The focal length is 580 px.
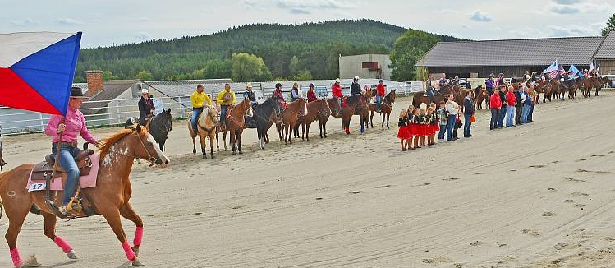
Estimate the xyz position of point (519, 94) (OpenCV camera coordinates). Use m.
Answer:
(7.94, -1.49, 21.73)

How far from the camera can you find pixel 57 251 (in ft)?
27.3

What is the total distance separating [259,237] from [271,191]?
3.36 meters

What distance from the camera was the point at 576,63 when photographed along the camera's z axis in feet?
176

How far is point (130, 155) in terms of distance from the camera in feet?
24.3

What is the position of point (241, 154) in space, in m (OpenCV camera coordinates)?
(-1.97, 0.63, 17.40)

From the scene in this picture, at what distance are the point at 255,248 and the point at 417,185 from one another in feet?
15.7

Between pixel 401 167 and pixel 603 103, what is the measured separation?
1944 cm

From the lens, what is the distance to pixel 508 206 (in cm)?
968

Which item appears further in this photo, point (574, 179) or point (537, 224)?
point (574, 179)

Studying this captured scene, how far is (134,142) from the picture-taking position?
24.4 feet

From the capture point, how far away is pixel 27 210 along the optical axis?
24.9 ft

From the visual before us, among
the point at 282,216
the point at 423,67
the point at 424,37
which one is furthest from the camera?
the point at 424,37

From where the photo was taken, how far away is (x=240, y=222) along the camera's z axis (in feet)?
31.4

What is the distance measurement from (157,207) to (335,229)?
3.93 m

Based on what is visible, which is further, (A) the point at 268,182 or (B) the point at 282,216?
(A) the point at 268,182

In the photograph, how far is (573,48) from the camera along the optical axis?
5690cm

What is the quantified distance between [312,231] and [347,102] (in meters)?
13.3

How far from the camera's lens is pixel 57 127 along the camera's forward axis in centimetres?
744

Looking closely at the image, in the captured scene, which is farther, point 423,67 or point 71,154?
point 423,67

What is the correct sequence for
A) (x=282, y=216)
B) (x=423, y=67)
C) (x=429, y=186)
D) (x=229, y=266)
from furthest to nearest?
1. (x=423, y=67)
2. (x=429, y=186)
3. (x=282, y=216)
4. (x=229, y=266)

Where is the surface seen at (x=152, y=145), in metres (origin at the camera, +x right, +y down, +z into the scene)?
(-1.98, 0.14, 7.41)

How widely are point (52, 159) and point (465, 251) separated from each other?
547cm
